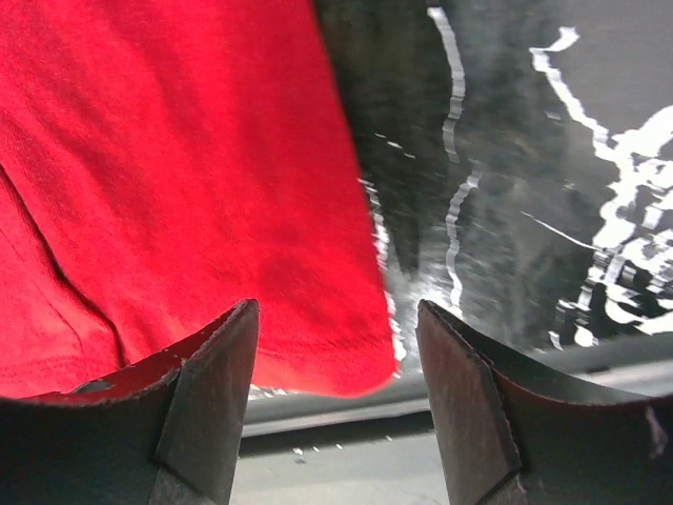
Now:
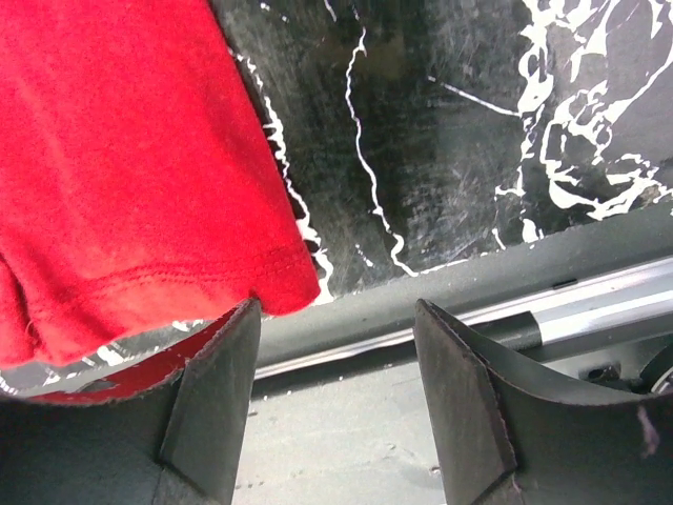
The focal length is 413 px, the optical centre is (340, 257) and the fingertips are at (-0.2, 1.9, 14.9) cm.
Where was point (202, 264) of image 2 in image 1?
[292, 344]
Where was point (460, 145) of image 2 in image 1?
[538, 266]
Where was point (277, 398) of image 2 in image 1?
[325, 450]
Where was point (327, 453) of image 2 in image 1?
[362, 499]
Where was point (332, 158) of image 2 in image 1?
[424, 266]
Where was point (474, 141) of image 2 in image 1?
[551, 264]
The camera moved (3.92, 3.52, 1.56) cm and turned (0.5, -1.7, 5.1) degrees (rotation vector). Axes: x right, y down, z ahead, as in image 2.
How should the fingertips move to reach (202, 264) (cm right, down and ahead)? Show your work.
Same point in image 1: (292, 344)
Lens distortion: small
Without the rotation = (292, 344) rotated by (-0.5, 1.7, -5.1) degrees = (312, 351)
Shift in x = 312 − 202 = 110 px
Pixels from centre = 312 − 340 = -28 px
Depth = (focal length × move right − pixels from centre × move ahead) / shift = (413 × 3.92 − (-28) × 1.56) / 110 = (1618.96 − (-43.68)) / 110 = 1662.64 / 110 = 15.1 cm
Right of the camera = (x − centre x) × depth / focal length = (202 − 340) × 15.1 / 413 = -5.0 cm
Down from the camera = (y − centre y) × depth / focal length = (264 − 257) × 15.1 / 413 = 0.3 cm
Offset = (right, down, depth) − fingertips = (-5.0, 0.3, 15.1) − (-0.2, 1.9, 14.9) = (-4.8, -1.6, 0.2) cm
Is that point where the fingertips would close? maybe
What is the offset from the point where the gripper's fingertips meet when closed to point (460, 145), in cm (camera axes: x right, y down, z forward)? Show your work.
Same point in image 1: (538, 266)
Lens distortion: small
Without the rotation = (538, 266) rotated by (-0.5, 1.7, -5.1) degrees = (553, 251)
Shift in y = 251 − 145 = 106 px
Pixels from centre = 251 − 257 = -6 px
Depth = (focal length × move down − pixels from centre × move ahead) / shift = (413 × 3.52 − (-6) × 1.56) / 106 = (1453.76 − (-9.36)) / 106 = 1463.12 / 106 = 13.8 cm
Right of the camera = (x − centre x) × depth / focal length = (460 − 340) × 13.8 / 413 = 4.0 cm
Down from the camera = (y − centre y) × depth / focal length = (145 − 257) × 13.8 / 413 = -3.7 cm
Offset = (right, down, depth) − fingertips = (4.0, -3.7, 13.8) − (-0.2, 1.9, 14.9) = (4.2, -5.6, -1.1) cm
Is that point where the fingertips would close? no
